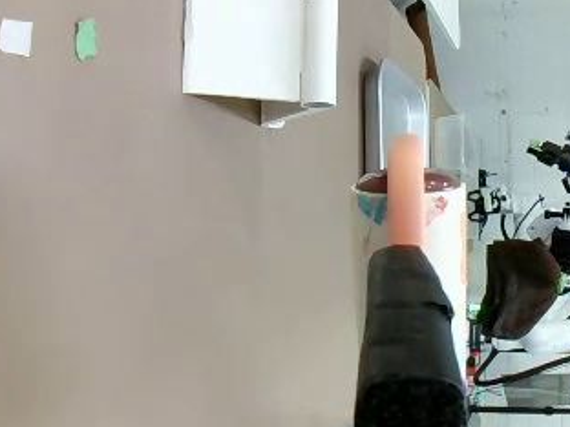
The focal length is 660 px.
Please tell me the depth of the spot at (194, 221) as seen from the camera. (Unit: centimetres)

46.8 centimetres

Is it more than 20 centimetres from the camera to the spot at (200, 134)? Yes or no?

yes

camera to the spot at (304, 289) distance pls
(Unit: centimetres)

66.3 centimetres

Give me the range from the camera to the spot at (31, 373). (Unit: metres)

0.312 metres

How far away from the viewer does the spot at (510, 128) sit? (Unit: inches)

162.5 inches

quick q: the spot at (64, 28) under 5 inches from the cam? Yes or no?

no

